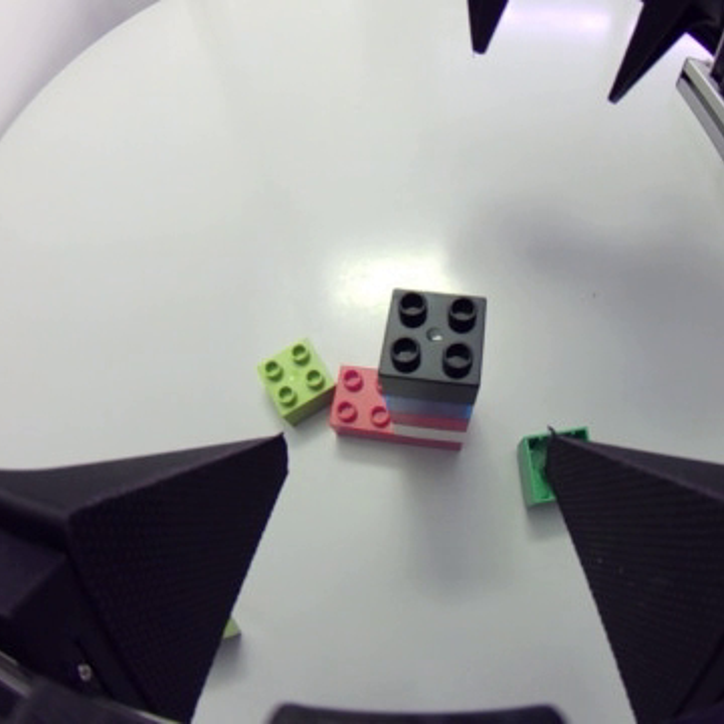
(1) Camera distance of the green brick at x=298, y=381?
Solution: 21.9cm
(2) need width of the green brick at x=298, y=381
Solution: 3.1cm
